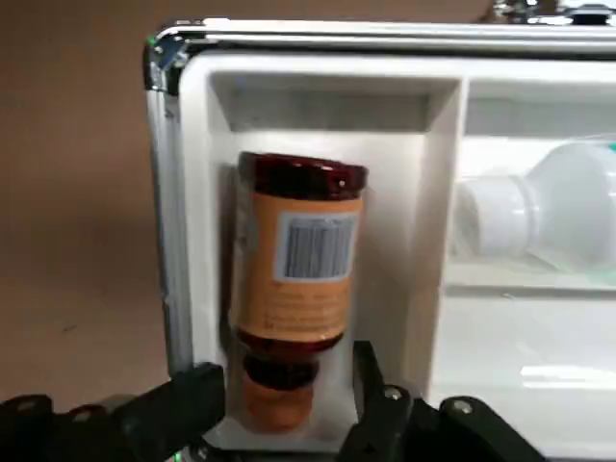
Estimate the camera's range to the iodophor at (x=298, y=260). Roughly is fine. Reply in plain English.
It's 5 in away.
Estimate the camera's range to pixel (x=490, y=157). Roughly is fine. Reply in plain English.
It's 6 in away.
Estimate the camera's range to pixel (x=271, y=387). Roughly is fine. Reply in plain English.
It's 5 in away.
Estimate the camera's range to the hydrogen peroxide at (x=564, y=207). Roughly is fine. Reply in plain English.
It's 5 in away.
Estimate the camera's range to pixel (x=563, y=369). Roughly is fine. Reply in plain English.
It's 7 in away.
